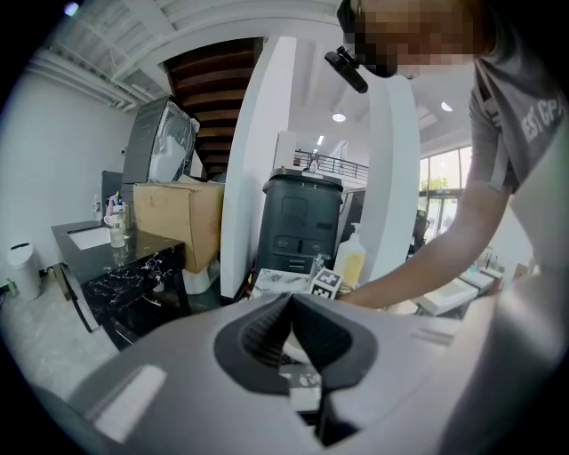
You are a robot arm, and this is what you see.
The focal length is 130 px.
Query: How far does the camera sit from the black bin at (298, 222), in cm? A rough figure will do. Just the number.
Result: 87
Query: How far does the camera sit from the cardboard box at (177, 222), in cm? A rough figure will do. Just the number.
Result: 56
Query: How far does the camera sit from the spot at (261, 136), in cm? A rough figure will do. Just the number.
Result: 98
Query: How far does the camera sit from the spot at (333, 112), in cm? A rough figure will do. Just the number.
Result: 433
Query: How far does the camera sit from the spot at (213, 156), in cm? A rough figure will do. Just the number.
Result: 215
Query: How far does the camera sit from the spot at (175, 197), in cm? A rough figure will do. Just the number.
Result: 52
